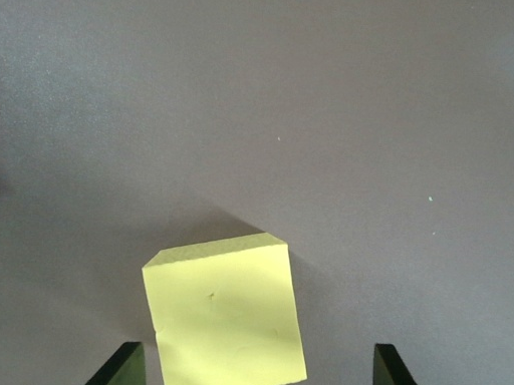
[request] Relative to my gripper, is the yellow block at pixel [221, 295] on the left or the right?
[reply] Left.
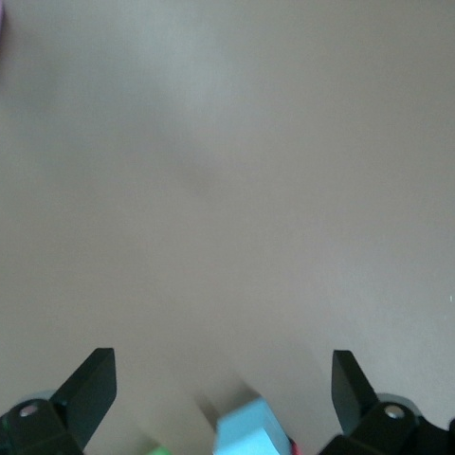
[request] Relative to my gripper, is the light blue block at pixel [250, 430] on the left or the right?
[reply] Right.
